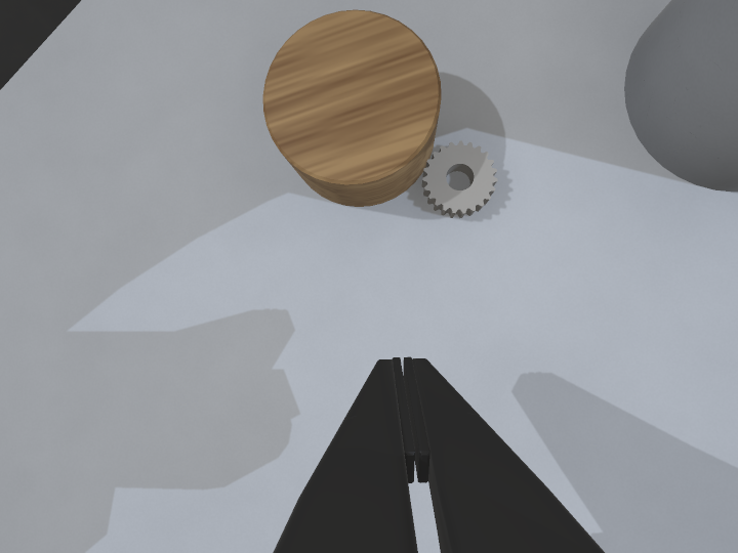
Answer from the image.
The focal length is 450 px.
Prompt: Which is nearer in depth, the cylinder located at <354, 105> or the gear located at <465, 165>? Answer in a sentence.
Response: Of the two, the cylinder located at <354, 105> and the gear located at <465, 165>, the one nearest the camera is the cylinder.

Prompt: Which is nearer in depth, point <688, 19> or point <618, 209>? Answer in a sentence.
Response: Of the two, point <688, 19> and point <618, 209>, the one nearest the camera is point <688, 19>.

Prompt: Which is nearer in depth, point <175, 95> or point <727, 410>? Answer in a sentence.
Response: Of the two, point <175, 95> and point <727, 410>, the one nearest the camera is point <727, 410>.

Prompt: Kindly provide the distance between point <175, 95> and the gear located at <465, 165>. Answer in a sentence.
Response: A string stretched from point <175, 95> to the gear located at <465, 165> would measure 11.7 cm.

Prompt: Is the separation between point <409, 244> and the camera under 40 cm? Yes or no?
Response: Yes

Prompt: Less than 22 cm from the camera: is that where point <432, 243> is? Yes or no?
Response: Yes

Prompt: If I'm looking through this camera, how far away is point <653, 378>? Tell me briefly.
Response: The range from the camera to point <653, 378> is 15.7 cm.

